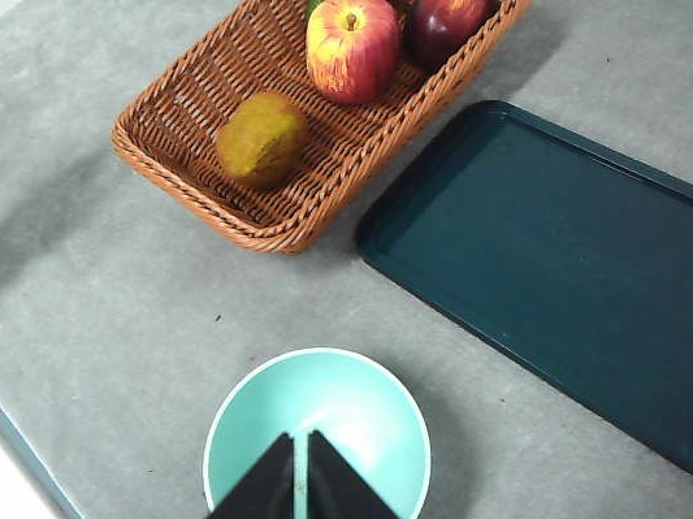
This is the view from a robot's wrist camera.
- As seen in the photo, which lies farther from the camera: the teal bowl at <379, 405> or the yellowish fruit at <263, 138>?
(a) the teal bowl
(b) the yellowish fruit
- b
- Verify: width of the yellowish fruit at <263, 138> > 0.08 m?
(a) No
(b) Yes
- a
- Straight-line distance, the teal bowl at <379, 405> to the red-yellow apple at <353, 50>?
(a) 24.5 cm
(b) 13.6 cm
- a
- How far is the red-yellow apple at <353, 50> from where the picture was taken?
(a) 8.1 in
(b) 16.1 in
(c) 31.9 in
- b
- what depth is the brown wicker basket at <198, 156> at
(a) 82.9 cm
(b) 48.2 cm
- b
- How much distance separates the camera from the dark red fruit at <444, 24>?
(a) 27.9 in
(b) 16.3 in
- b
